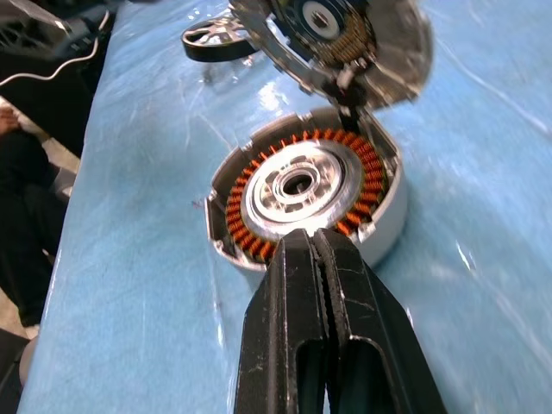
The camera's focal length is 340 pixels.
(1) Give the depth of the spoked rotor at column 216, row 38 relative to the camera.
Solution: about 32.3 centimetres
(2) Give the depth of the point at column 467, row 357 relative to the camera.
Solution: about 11.8 centimetres
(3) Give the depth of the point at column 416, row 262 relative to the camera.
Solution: about 14.4 centimetres
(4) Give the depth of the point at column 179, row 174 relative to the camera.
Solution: about 24.7 centimetres
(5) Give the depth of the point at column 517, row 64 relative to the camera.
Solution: about 18.2 centimetres
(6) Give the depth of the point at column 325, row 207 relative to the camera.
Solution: about 14.4 centimetres
